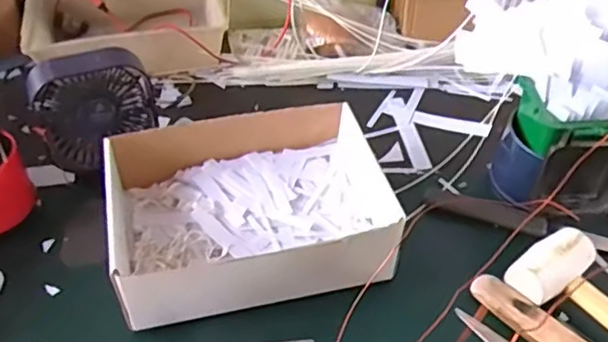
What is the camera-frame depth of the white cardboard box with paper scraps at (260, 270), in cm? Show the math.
Opposite edges: (108, 268), (403, 209)
Real span across the view: about 27.5 cm
Span in the image = sqrt((403 - 108)^2 + (268 - 209)^2) = 301 px
Focal length: about 590 px
Distance = focal length * real span / span in the image = 590 * 27.5 / 301 = 53.9 cm
